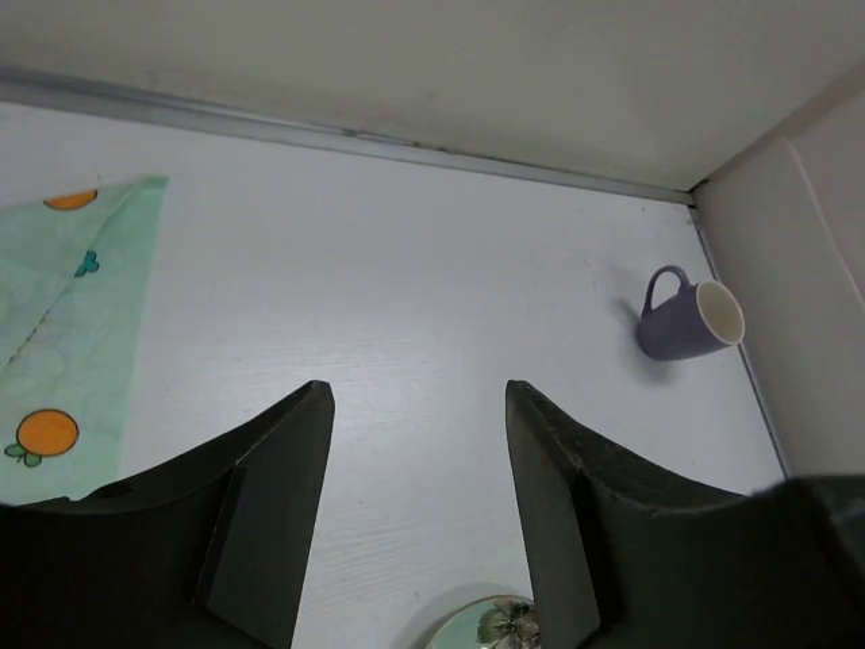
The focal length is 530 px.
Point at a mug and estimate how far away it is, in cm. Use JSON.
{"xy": [700, 321], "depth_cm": 59.5}
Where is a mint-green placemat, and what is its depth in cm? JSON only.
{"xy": [76, 250], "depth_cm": 41.5}
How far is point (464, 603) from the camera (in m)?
0.460
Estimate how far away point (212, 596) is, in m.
0.072
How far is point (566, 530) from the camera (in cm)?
8.0
